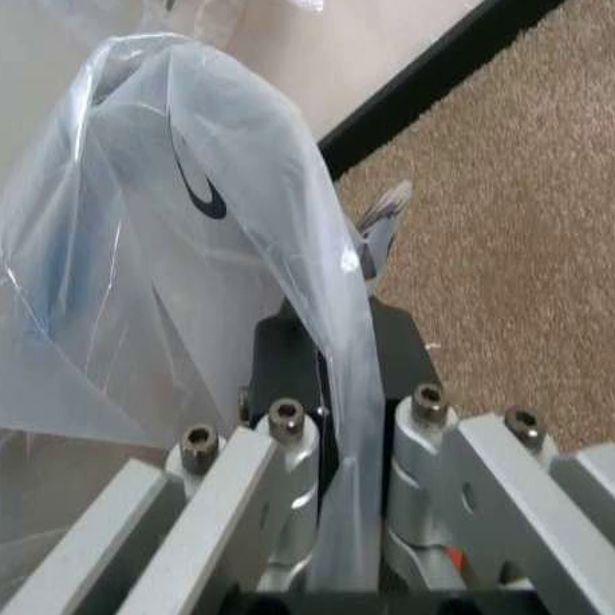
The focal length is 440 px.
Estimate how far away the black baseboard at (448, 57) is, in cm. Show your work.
Actual size ≈ 4.5 cm
Edge pixels: (436, 42), (465, 78)
Apparent size = √((465 − 436)² + (78 − 42)²) = 46 px
Distance from the camera = focal length × actual size ÷ apparent size = 440 × 4.5 ÷ 46 = 43.0 cm
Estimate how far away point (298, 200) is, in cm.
10.2
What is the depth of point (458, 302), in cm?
40.2
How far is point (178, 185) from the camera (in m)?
0.14
